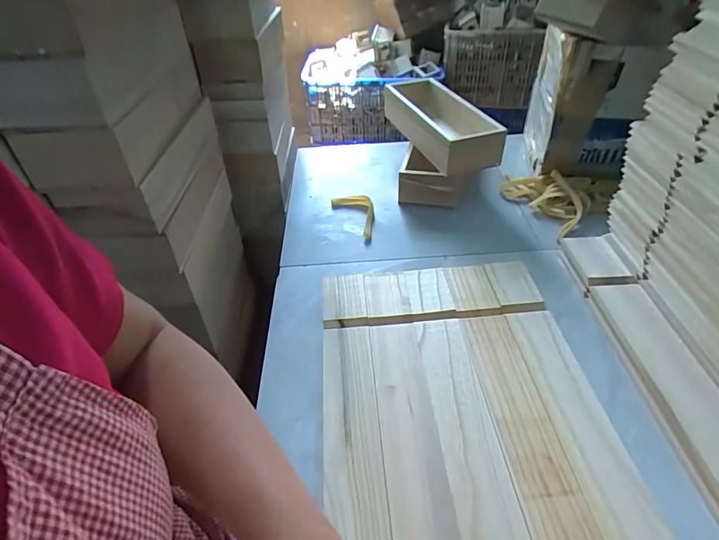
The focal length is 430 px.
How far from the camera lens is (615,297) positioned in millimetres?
533

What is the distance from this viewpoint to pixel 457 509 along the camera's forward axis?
37.7 centimetres

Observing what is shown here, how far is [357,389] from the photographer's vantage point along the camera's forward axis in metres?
0.47

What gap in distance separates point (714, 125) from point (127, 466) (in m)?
0.56

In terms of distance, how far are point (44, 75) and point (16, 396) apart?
0.35 meters

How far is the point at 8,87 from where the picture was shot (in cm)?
41.0

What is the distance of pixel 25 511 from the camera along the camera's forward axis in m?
0.16

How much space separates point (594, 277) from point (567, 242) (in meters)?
0.08

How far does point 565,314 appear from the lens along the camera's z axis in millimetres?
550

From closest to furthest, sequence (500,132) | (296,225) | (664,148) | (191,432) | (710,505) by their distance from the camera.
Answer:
(191,432) < (710,505) < (664,148) < (500,132) < (296,225)

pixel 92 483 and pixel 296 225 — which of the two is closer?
pixel 92 483

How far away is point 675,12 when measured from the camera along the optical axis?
603 millimetres

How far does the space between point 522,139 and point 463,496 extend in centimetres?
77.1

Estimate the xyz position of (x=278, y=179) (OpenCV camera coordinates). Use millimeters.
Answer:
(-158, -178, 850)

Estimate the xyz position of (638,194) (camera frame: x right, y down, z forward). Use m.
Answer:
(0.356, -0.096, 0.555)

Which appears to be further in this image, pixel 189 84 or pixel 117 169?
pixel 189 84

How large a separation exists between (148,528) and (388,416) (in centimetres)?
27.3

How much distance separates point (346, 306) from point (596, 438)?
1.026ft

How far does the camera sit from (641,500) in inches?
14.74

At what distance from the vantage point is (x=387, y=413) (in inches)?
17.80

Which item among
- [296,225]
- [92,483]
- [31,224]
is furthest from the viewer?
[296,225]

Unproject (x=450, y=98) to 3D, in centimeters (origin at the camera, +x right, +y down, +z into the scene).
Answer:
(18.8, -35.4, 89.9)
